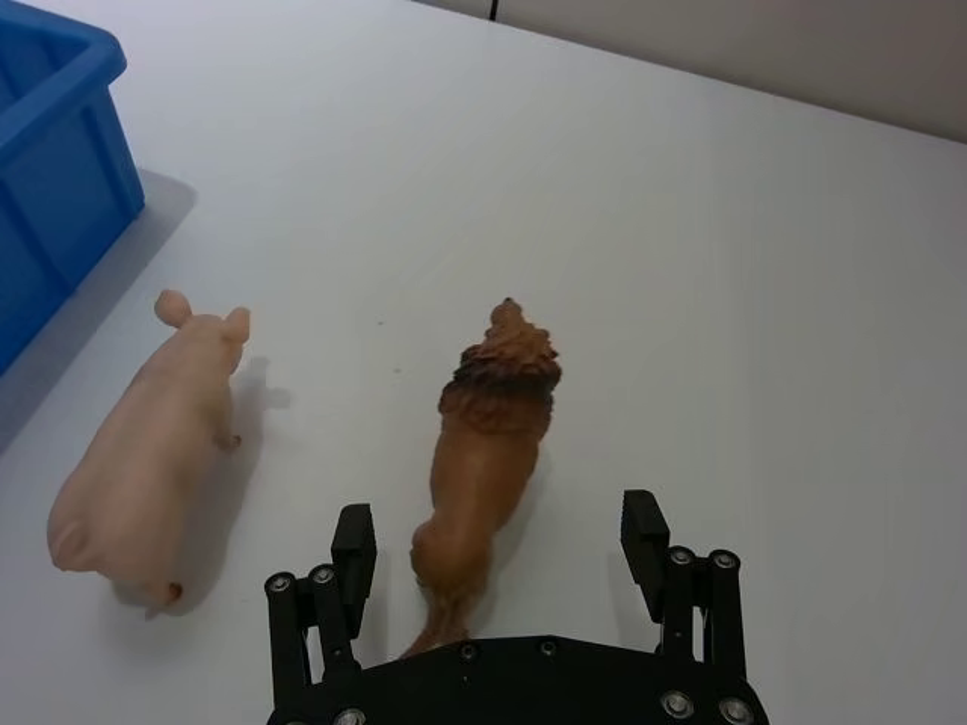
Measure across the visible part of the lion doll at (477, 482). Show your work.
Physical size ≈ 2.8 cm
Endpoints: (431, 467), (521, 497)
Size in the image = sqrt((521 - 431)^2 + (497 - 467)^2) = 95 px
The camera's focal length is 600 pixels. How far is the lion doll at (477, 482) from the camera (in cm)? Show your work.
Distance = focal length * physical size / size in the image = 600 * 2.8 / 95 = 17.7 cm
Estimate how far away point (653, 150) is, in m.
0.360
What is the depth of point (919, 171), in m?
0.392
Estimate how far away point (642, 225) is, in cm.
31.8
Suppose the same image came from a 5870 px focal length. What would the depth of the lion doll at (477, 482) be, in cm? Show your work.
Distance = focal length * physical size / size in the image = 5870 * 2.8 / 95 = 173.0 cm
